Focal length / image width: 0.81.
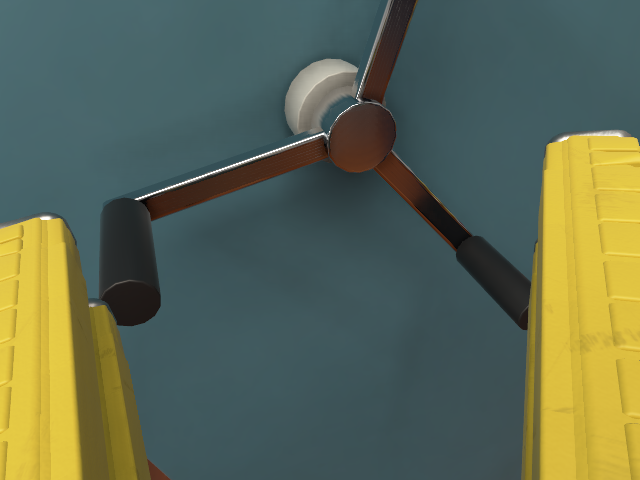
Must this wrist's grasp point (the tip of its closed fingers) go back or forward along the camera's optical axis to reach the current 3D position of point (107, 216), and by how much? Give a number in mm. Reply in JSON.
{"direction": "forward", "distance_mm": 122}

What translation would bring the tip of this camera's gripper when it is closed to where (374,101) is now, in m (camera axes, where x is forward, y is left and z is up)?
(0.148, -0.033, 0.078)

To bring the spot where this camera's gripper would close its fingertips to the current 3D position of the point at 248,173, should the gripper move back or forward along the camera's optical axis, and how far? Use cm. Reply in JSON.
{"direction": "forward", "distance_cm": 15.0}

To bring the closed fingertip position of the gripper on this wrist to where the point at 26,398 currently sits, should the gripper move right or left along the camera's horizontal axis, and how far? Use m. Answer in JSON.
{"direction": "left", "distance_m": 0.044}

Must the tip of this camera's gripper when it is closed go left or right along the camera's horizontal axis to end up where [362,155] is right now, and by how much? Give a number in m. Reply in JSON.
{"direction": "right", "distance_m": 0.027}

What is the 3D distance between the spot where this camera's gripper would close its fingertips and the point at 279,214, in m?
0.241

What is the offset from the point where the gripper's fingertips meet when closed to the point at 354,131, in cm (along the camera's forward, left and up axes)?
(15.1, -2.2, 6.2)

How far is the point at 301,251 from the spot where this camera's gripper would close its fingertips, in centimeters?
26.4

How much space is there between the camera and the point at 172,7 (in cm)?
29.0

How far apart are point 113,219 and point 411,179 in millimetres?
181

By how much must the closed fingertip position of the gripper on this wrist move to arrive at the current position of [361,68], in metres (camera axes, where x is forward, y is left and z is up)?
(0.145, -0.025, 0.095)

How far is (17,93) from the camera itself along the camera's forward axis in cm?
28.8

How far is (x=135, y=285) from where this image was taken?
0.733ft

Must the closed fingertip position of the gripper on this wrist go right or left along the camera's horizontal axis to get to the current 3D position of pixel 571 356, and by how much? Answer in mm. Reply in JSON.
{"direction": "right", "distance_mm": 38}

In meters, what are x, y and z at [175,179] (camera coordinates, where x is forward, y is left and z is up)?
(0.291, 0.080, 0.034)

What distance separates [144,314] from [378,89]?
0.570 feet

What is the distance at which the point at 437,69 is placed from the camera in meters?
0.364

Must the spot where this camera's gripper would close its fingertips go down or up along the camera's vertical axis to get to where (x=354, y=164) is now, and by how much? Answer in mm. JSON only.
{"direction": "up", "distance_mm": 45}

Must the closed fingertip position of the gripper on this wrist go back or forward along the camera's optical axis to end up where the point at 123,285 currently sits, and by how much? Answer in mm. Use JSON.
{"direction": "forward", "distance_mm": 75}
